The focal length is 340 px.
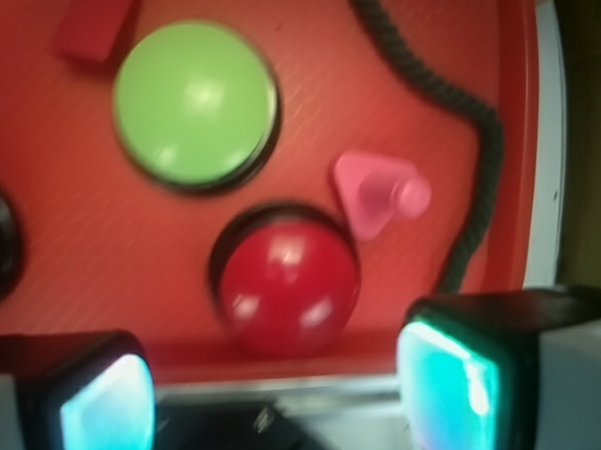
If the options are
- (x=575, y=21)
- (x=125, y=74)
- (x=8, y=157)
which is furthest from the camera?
(x=575, y=21)

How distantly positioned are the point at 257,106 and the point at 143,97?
51 mm

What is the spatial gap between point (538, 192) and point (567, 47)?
0.103 meters

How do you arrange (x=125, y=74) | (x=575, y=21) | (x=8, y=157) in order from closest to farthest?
(x=125, y=74) < (x=8, y=157) < (x=575, y=21)

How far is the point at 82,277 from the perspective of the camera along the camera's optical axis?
178 mm

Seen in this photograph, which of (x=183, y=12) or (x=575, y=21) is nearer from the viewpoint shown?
(x=183, y=12)

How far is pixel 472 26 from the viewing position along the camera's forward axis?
0.197 meters

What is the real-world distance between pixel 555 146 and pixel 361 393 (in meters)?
0.209

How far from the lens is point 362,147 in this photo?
0.194m

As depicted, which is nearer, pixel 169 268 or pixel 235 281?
pixel 235 281

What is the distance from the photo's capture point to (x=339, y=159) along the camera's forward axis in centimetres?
18.2

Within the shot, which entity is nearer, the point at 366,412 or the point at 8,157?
the point at 8,157

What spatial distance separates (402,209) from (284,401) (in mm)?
138

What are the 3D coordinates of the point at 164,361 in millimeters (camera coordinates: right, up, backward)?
(-79, -79, -187)

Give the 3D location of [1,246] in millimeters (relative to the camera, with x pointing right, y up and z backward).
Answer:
(-156, -11, -157)

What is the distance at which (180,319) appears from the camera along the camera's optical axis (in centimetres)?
19.0

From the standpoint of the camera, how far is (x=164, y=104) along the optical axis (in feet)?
0.475

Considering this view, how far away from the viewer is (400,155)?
199mm

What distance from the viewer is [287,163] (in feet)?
0.617

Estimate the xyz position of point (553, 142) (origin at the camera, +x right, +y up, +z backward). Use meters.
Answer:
(0.170, 0.055, -0.222)

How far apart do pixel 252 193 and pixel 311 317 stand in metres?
0.074

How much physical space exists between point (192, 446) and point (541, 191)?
10.72 inches

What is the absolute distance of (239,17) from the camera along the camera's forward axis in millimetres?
175
